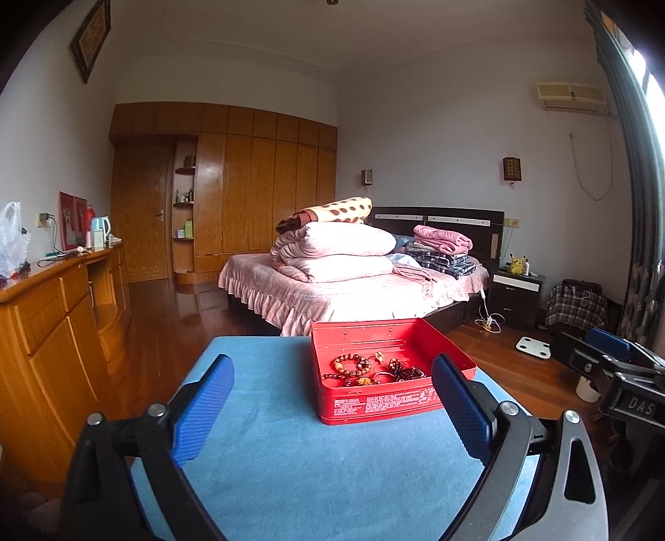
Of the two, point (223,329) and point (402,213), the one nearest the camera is point (223,329).
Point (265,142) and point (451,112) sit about 258 cm from each other.
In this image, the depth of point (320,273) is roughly 133 cm.
